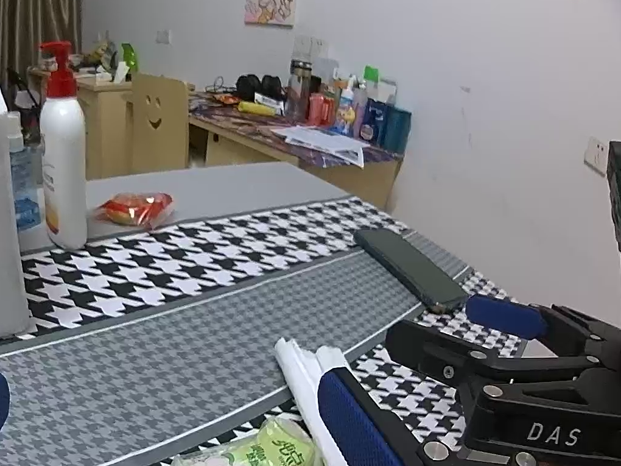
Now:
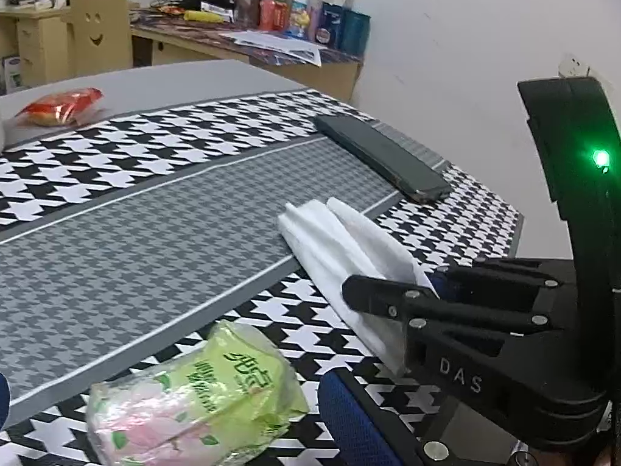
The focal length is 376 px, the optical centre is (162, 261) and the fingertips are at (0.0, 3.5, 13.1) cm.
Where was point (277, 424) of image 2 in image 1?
out of view
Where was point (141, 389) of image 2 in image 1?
[212, 461]
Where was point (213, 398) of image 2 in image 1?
out of view
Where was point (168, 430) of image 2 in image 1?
out of view
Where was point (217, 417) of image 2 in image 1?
out of view
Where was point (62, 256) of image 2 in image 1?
[143, 351]
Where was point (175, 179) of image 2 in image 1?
[235, 290]
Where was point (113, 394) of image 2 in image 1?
[190, 464]
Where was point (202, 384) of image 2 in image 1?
[256, 460]
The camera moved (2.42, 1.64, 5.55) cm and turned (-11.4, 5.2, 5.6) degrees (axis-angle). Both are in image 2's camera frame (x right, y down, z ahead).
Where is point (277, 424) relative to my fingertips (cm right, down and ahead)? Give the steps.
Same point in image 1: out of view, so can't triangulate
Estimated depth: about 12.7 cm
Right of the camera: about 4.3 cm
Down from the camera: about 6.1 cm
Offset = (right, down, depth) - fingertips = (4.3, 6.1, 12.7) - (0.0, 3.5, 13.1) = (4.3, 2.6, -0.4) cm
Would closing now pinch that exact spot? no
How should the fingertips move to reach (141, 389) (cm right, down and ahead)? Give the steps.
Same point in image 1: (212, 461)
Lens distortion: too large to triangulate
Estimated depth: about 12.7 cm
Right of the camera: about -0.7 cm
Down from the camera: about 4.5 cm
Offset = (right, down, depth) - fingertips = (-0.7, 4.5, 12.7) - (0.0, 3.5, 13.1) = (-0.7, 1.0, -0.4) cm
Would closing now pinch that exact spot? yes
